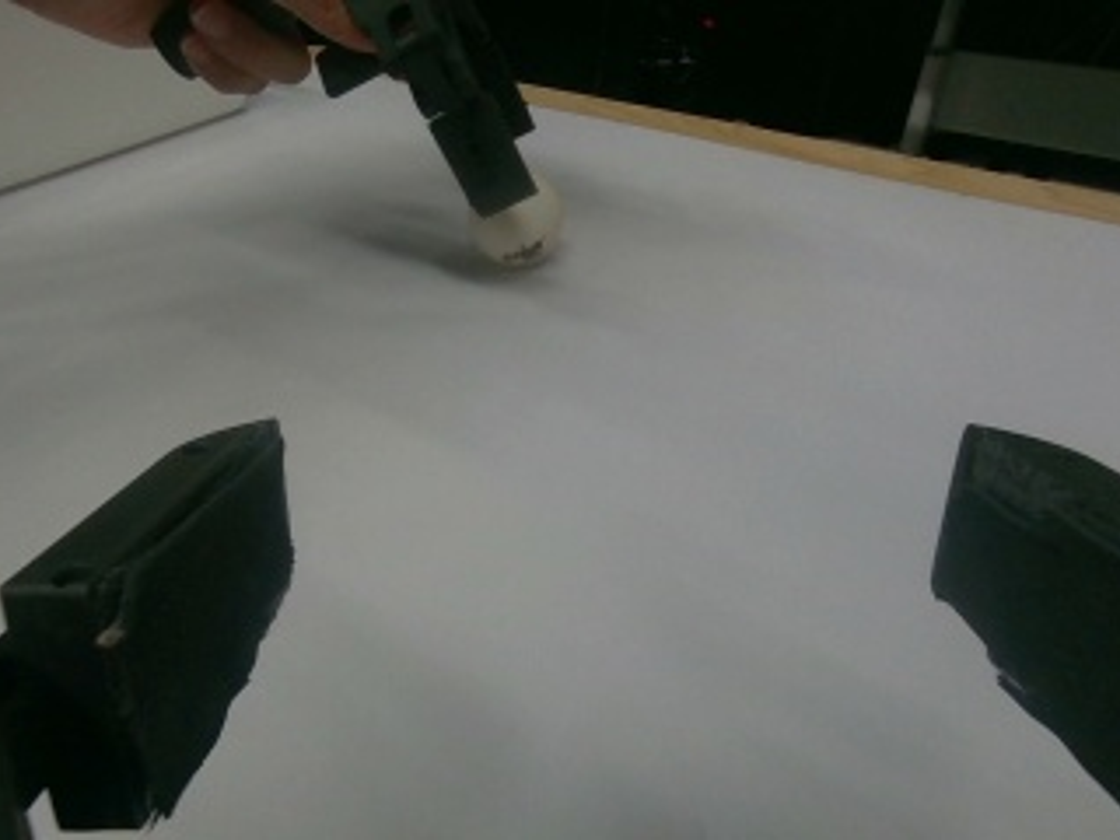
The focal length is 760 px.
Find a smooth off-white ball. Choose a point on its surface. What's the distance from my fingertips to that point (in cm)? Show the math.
Where the fingertips would meet: at (594, 463), depth ≈ 11.2 cm
Smooth off-white ball: at (516, 236), depth ≈ 31.1 cm
Forward = object depth - fingertip depth = 31.1 - 11.2 = 19.9 cm
Right of the fingertips ≈ -1.6 cm
Down from the fingertips ≈ -8.1 cm
Total distance = sqrt(forward^2 + right^2 + down^2) = sqrt(19.9^2 + (-1.6)^2 + (-8.1)^2) = 21.5 cm
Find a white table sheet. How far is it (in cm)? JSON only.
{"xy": [614, 642], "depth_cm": 18.5}
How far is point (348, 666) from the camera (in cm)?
18.1
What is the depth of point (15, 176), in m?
0.40
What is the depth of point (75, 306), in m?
0.31
